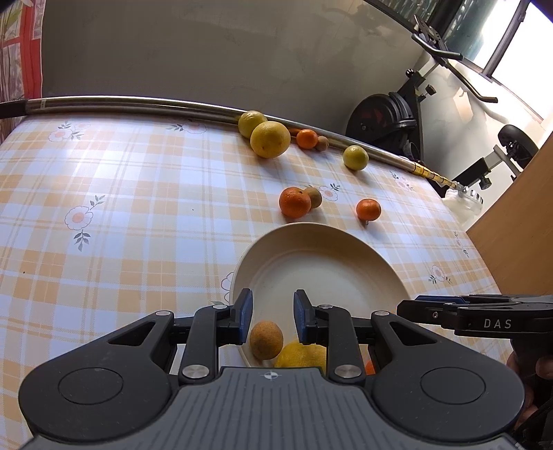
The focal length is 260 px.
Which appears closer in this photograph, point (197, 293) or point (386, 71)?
point (197, 293)

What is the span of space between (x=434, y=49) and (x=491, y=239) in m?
0.740

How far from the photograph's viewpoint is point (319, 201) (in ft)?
1.061

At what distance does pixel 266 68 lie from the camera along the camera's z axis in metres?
1.183

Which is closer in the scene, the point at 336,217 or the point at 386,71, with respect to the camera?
the point at 336,217

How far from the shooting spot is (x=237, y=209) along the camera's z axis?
0.285 metres

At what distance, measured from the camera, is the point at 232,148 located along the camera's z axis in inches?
14.22

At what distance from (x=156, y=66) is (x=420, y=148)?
4.466ft

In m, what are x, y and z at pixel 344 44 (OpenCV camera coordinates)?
(0.407, -1.056, 1.115)

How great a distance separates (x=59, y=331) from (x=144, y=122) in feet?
1.038

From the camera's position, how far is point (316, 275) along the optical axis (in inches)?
10.28

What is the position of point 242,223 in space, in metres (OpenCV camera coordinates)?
(-0.032, -0.011, 0.275)

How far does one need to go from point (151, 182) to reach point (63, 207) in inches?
4.19

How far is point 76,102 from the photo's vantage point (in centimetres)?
29.1

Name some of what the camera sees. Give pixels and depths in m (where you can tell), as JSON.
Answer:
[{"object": "large yellow citrus", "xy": [270, 139], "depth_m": 0.337}, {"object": "lemon", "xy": [301, 355]}, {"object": "small brown fruit", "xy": [266, 340], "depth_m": 0.174}, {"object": "plate", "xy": [311, 263], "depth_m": 0.266}, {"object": "tangerine", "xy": [294, 201], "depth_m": 0.290}, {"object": "metal rail", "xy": [121, 104], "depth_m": 0.325}]

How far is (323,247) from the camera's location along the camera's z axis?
27.7 centimetres

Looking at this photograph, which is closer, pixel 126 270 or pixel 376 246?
pixel 126 270

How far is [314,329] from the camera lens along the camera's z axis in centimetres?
9.9
